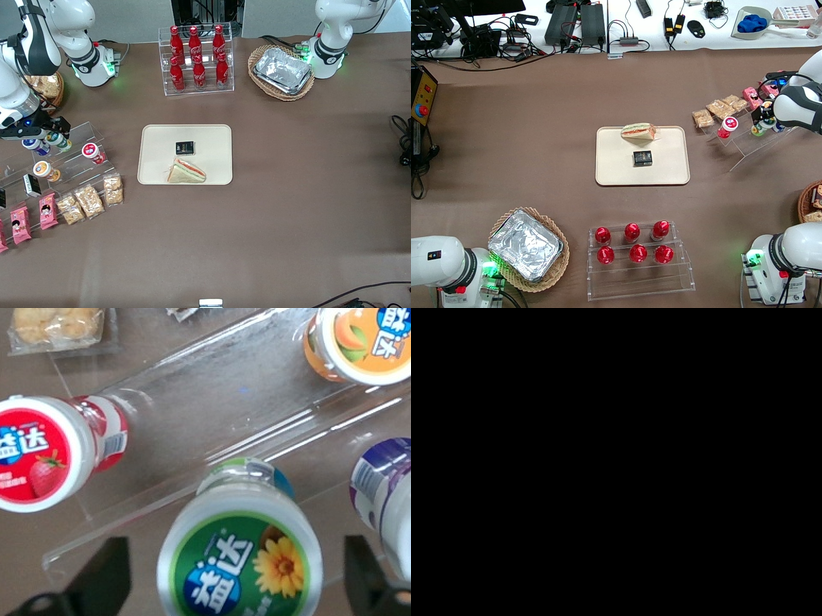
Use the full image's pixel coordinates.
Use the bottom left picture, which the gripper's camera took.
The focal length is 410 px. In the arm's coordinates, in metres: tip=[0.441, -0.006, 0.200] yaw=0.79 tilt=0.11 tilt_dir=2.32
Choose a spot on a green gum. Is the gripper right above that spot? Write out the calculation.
Green gum: at (239, 567)
Where the gripper would land: (240, 543)
Error right in the picture: about 0.002 m
Error up in the picture: about 0.001 m
Picture right, in the arm's axes = (cos(yaw), sin(yaw)) = (cos(0.79), sin(0.79)) = (0.704, 0.710)
Picture up, in the arm's axes = (-sin(yaw), cos(yaw)) = (-0.710, 0.704)
Move = error right * picture right + error up * picture up = 0.002 * (0.704, 0.710) + 0.001 * (-0.710, 0.704) = (0.001, 0.002) m
Target = tip + move = (0.441, -0.006) + (0.001, 0.002) = (0.442, -0.004) m
Distance to move = sqrt(0.001^2 + 0.002^2) = 0.002 m
Lined up (within 0.02 m)? 0.002 < 0.02, so yes
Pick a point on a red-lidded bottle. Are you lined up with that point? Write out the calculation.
Red-lidded bottle: at (29, 454)
Where the gripper would land: (240, 543)
Error right in the picture: about -0.100 m
Error up in the picture: about 0.031 m
Picture right, in the arm's axes = (cos(yaw), sin(yaw)) = (cos(0.79), sin(0.79)) = (0.704, 0.710)
Picture up, in the arm's axes = (-sin(yaw), cos(yaw)) = (-0.710, 0.704)
Move = error right * picture right + error up * picture up = -0.100 * (0.704, 0.710) + 0.031 * (-0.710, 0.704) = (-0.092, -0.049) m
Target = tip + move = (0.441, -0.006) + (-0.092, -0.049) = (0.349, -0.055) m
Distance to move = sqrt((-0.092)^2 + (-0.049)^2) = 0.104 m
Lined up (within 0.02 m)? 0.104 >= 0.02, so no
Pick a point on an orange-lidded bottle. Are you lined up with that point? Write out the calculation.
Orange-lidded bottle: at (372, 326)
Where the gripper would land: (240, 543)
Error right in the picture: about 0.061 m
Error up in the picture: about 0.087 m
Picture right, in the arm's axes = (cos(yaw), sin(yaw)) = (cos(0.79), sin(0.79)) = (0.704, 0.710)
Picture up, in the arm's axes = (-sin(yaw), cos(yaw)) = (-0.710, 0.704)
Move = error right * picture right + error up * picture up = 0.061 * (0.704, 0.710) + 0.087 * (-0.710, 0.704) = (-0.019, 0.105) m
Target = tip + move = (0.441, -0.006) + (-0.019, 0.105) = (0.422, 0.099) m
Distance to move = sqrt((-0.019)^2 + 0.105^2) = 0.107 m
Lined up (within 0.02 m)? 0.107 >= 0.02, so no
